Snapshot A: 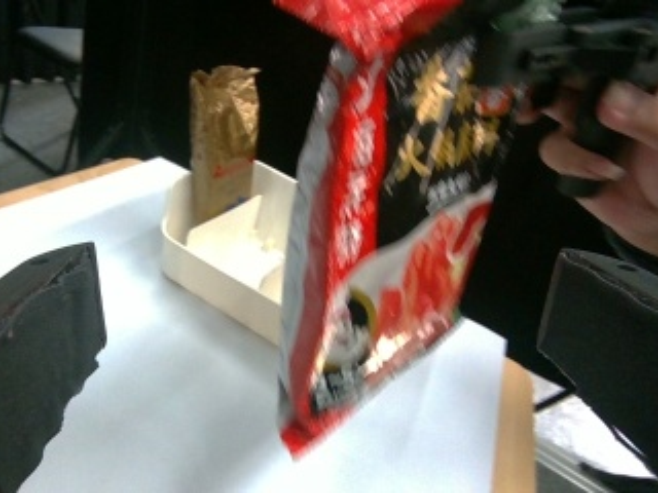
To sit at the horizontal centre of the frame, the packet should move right.
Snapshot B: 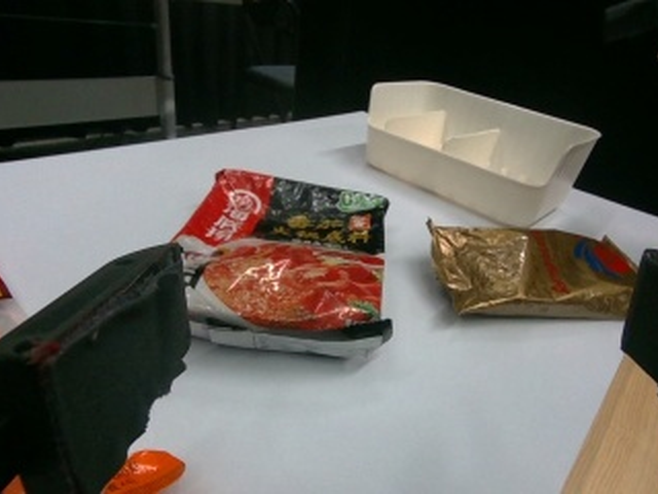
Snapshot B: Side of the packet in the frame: right.
